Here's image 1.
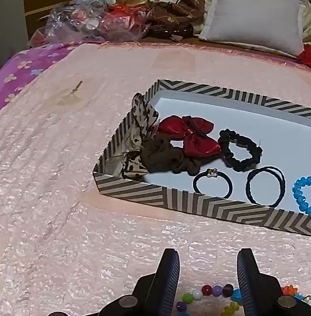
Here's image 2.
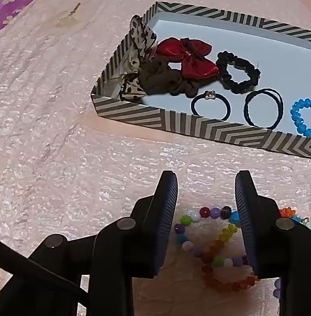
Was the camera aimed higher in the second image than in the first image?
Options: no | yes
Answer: no
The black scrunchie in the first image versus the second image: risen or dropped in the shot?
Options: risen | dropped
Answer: dropped
